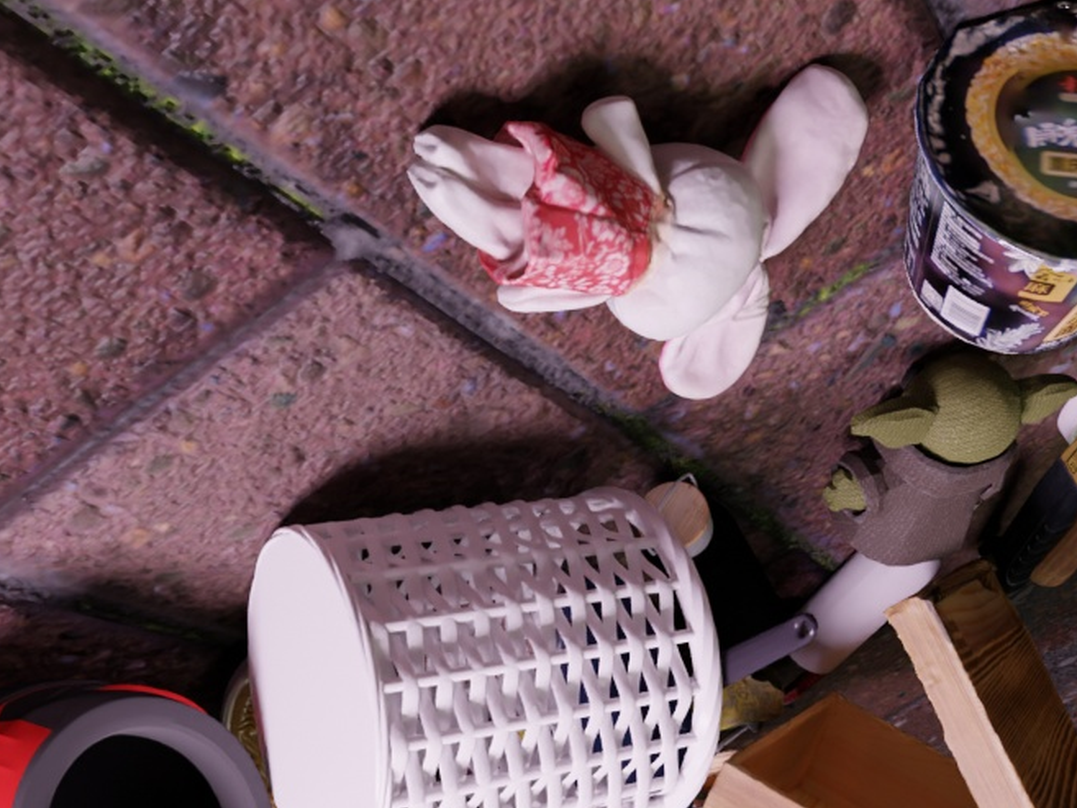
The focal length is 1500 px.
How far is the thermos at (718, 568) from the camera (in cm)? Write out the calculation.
Edges: (679, 477), (758, 633)
Real size across the line of sight ≈ 11.1 cm
Apparent size = √((758 - 679)² + (633 - 477)²) = 175 px
Distance from the camera = focal length · real size / apparent size = 1500 · 11.1 / 175 = 95.1 cm
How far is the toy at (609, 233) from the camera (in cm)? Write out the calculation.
Edges: (408, 167), (853, 167)
Real size across the line of sight ≈ 18.3 cm
Apparent size = 853 - 408 = 445 px
Distance from the camera = focal length · real size / apparent size = 1500 · 18.3 / 445 = 61.7 cm
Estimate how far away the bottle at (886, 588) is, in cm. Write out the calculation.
Edges: (795, 663), (967, 515)
Real size across the line of sight ≈ 16.6 cm
Apparent size = √((967 - 795)² + (663 - 515)²) = 227 px
Distance from the camera = focal length · real size / apparent size = 1500 · 16.6 / 227 = 109.7 cm
